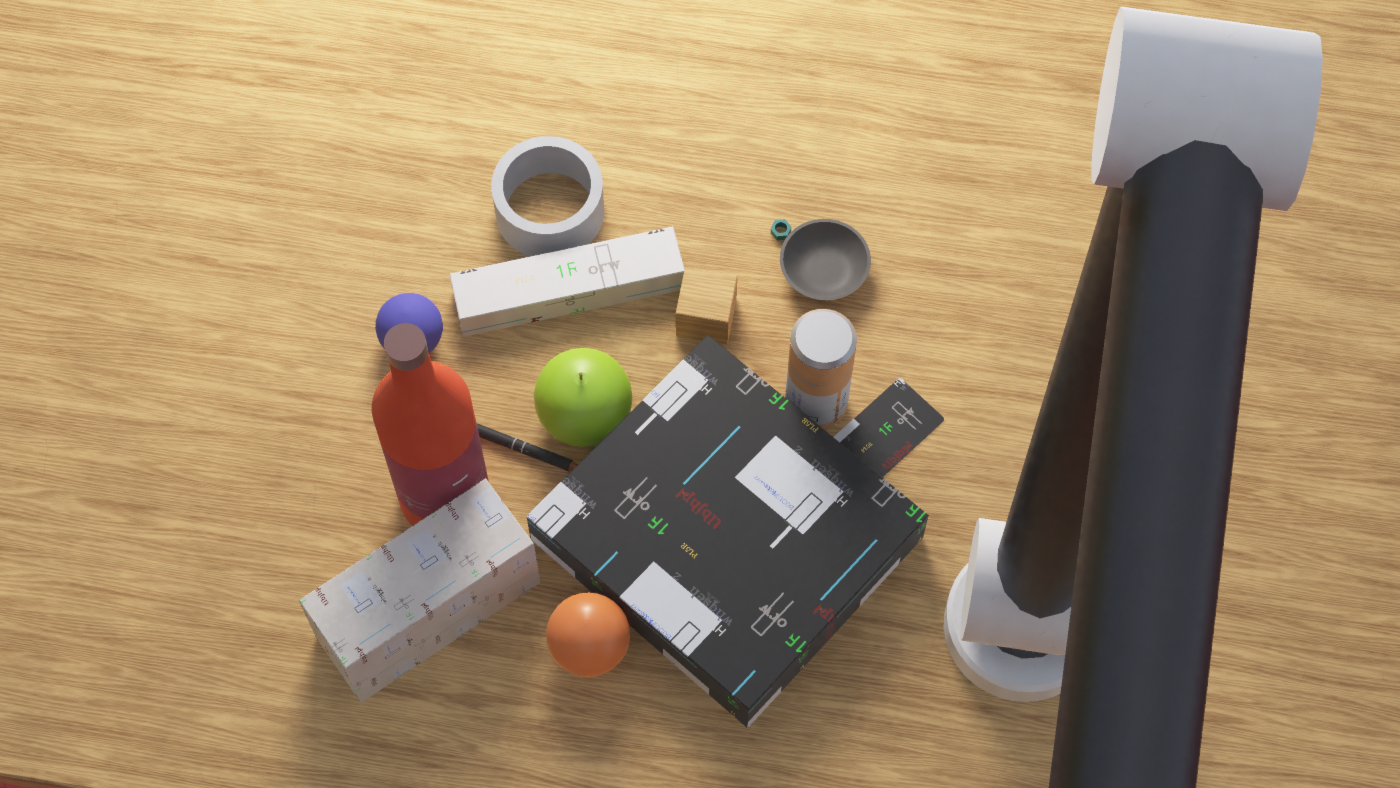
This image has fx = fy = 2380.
Input: Measure how far the card at column 890, row 427 and the bowl at column 825, row 259 are from each other. Use metres.
Output: 0.17 m
Input: 0.8 m: is the card at column 890, row 427 farther than that from the camera? (yes/no)
Output: Yes
Input: The nut at column 780, row 224 to the point at column 1063, row 355, how far, in metres?
Output: 0.61 m
Input: What's the distance from my viewpoint to the bowl at column 825, row 259, in metres?
Output: 2.07 m
Input: Which is closer to the camera if you compare the point at column 1120, row 729 and the point at column 521, row 308?
Output: The point at column 1120, row 729
Input: What distance is the nut at column 780, row 224 from the camera at, in metres?
Output: 2.08 m
Input: Less than 1 m from the camera: is that where the point at column 496, row 326 is? (yes/no)
Output: No
Input: What's the camera depth reading for the point at column 434, row 585, in metres?
Output: 1.85 m
